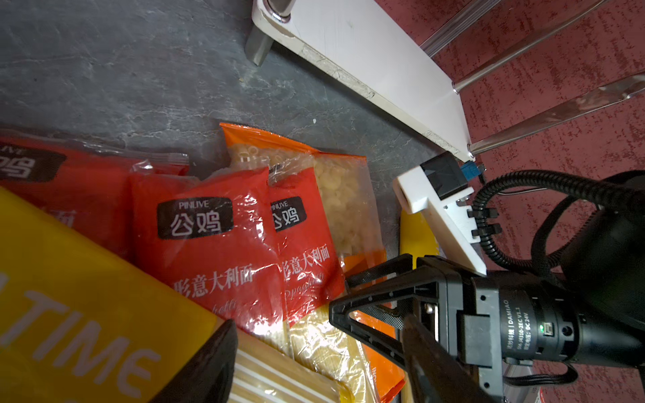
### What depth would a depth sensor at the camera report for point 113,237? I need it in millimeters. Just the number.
128

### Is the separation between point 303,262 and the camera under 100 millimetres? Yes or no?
no

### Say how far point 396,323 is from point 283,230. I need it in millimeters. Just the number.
130

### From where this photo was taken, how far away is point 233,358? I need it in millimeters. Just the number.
90

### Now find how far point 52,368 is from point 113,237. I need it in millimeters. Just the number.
64

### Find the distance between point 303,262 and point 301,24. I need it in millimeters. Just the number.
238

